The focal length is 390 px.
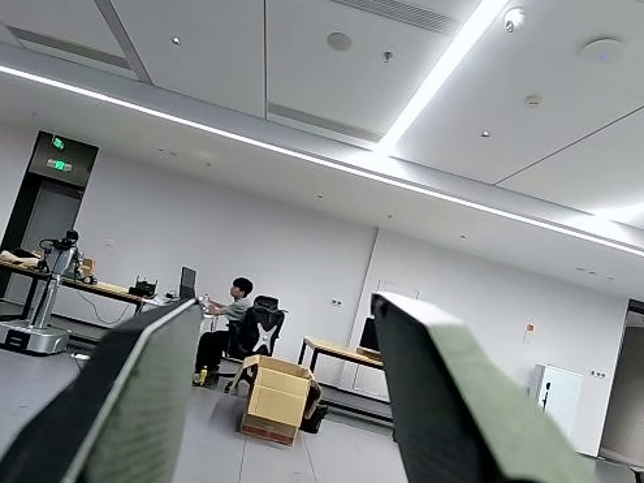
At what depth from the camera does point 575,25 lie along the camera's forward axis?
189.6cm

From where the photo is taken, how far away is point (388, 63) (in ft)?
7.776

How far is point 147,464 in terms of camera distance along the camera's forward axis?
0.218ft

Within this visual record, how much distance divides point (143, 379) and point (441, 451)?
0.172 ft

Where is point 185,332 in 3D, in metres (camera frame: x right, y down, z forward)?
(-0.031, 0.021, 0.088)

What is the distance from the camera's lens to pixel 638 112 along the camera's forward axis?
228.5 cm

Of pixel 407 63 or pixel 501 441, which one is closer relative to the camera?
pixel 501 441

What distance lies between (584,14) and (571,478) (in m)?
2.352

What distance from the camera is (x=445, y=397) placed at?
0.066m

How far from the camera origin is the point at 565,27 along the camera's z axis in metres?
1.921

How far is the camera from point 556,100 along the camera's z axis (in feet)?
7.752

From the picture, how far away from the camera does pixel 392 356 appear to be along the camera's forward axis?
3.47 inches

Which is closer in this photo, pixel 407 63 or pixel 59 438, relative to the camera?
pixel 59 438

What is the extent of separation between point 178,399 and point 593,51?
8.297 feet

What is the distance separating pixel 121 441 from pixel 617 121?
2980 millimetres

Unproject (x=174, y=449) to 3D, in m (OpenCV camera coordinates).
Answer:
(-0.031, 0.044, 0.081)

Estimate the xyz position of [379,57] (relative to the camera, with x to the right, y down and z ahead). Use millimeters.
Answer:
(328, -1061, 2353)

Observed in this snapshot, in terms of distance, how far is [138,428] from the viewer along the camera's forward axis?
0.064 m

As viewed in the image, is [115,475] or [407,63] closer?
[115,475]

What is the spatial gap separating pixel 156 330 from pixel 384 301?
0.051 m
